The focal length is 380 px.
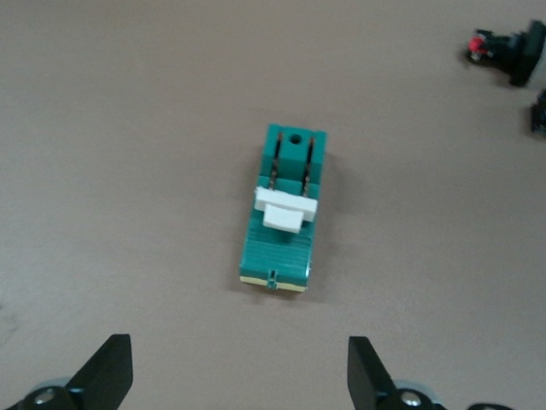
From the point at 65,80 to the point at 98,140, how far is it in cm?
8.1

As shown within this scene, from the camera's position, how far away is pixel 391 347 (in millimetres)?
238

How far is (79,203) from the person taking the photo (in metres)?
0.278

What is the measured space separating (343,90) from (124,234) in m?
0.224

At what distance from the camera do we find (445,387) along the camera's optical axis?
8.96 inches

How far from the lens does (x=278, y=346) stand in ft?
0.771

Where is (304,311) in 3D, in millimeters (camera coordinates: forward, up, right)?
(246, -70, 21)

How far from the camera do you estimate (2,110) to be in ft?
1.044

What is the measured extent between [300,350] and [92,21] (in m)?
0.369

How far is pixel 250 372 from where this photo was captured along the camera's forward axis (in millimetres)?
227

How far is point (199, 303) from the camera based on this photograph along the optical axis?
0.246 meters

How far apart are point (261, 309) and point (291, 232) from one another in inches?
2.16

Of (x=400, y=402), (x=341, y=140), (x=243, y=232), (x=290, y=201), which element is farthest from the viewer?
(x=341, y=140)

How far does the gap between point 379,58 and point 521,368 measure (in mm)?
281

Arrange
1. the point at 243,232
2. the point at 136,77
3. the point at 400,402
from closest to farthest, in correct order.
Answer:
the point at 400,402
the point at 243,232
the point at 136,77

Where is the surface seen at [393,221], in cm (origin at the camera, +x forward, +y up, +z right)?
(28.2, -1.2, 9.0)

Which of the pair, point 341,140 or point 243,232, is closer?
point 243,232

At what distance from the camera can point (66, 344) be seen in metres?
0.230

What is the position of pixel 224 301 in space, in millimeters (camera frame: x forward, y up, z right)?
(247, -64, -32)

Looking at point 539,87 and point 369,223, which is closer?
point 369,223

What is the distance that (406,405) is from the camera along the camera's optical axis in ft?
0.329

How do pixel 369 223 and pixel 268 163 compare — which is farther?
pixel 369 223

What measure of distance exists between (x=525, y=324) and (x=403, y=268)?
0.084 meters
